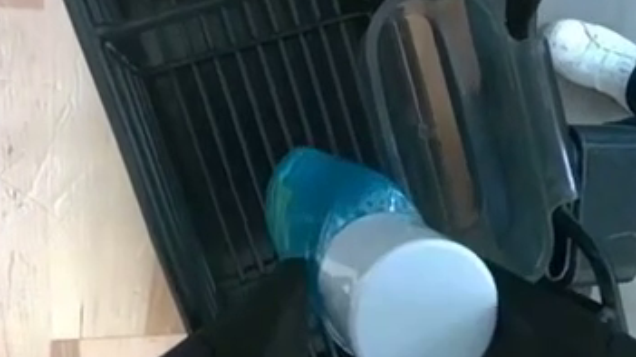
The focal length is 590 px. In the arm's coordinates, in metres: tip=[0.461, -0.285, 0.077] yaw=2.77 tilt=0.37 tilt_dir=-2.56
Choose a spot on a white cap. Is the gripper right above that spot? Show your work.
White cap: pixel (408, 314)
Going straight down, the gripper lands at: (389, 278)
Gap right in the picture ~ -0.006 m (measured in the arm's xy plane; from this camera angle, the point appears right of the landing spot)
Gap up in the picture ~ 0.002 m
Picture right, in the arm's axes = (cos(yaw), sin(yaw)) = (cos(2.77), sin(2.77)) = (-0.932, 0.363)
Picture up, in the arm's axes = (-sin(yaw), cos(yaw)) = (-0.363, -0.932)
Move = gap right * picture right + gap up * picture up = -0.006 * (-0.932, 0.363) + 0.002 * (-0.363, -0.932) = (0.005, -0.004) m
New position = tip + move = (0.461, -0.285) + (0.005, -0.004) = (0.466, -0.289) m
Distance to move = sqrt(0.005**2 + (-0.004)**2) = 0.006 m
Lined up (within 0.02 m)? 0.006 < 0.02, so yes
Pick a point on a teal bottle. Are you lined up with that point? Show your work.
Teal bottle: pixel (305, 198)
Going straight down, the gripper lands at: (389, 278)
Gap right in the picture ~ -0.013 m
Gap up in the picture ~ 0.014 m
Picture right, in the arm's axes = (cos(yaw), sin(yaw)) = (cos(2.77), sin(2.77)) = (-0.932, 0.363)
Picture up, in the arm's axes = (-sin(yaw), cos(yaw)) = (-0.363, -0.932)
Move = gap right * picture right + gap up * picture up = -0.013 * (-0.932, 0.363) + 0.014 * (-0.363, -0.932) = (0.007, -0.018) m
New position = tip + move = (0.461, -0.285) + (0.007, -0.018) = (0.468, -0.303) m
Distance to move = sqrt(0.007**2 + (-0.018)**2) = 0.019 m
Lined up (within 0.02 m)? 0.019 < 0.02, so yes
